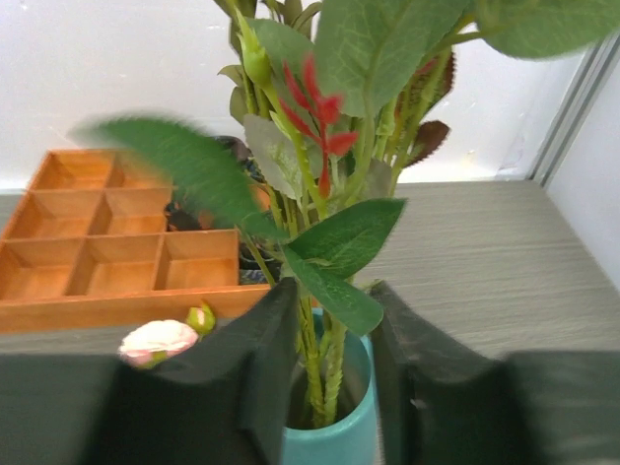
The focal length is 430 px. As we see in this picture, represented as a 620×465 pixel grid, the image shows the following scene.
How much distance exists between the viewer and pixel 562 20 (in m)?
0.129

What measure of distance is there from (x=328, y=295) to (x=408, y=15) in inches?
3.48

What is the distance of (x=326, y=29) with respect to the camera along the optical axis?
129mm

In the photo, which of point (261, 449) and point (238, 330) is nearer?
point (261, 449)

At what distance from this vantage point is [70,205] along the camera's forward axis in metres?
0.552

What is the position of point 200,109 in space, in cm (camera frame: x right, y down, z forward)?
(-14.4, -16.3, 58.0)

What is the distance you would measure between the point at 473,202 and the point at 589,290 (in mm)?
198

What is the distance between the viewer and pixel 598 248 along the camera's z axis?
1.863 ft

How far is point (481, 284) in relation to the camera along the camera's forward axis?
519 mm

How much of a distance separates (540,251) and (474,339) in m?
0.192

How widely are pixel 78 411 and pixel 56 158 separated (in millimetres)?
659

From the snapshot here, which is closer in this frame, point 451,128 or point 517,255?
point 517,255

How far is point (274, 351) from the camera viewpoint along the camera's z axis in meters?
0.089

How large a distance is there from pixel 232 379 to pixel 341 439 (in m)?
0.147

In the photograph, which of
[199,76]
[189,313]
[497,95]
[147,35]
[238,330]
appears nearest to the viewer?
[238,330]

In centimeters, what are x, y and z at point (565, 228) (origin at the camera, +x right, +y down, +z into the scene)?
(37.7, -0.7, 60.1)

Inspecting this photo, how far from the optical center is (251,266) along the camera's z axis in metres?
0.454

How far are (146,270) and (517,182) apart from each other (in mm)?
569

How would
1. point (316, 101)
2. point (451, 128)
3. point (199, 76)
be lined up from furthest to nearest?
point (451, 128), point (199, 76), point (316, 101)

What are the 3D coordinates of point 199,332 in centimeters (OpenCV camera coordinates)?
(-10.9, 10.0, 43.3)

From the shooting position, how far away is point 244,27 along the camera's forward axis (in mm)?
143

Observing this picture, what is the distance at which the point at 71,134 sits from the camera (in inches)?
23.01

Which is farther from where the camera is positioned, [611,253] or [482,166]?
[482,166]
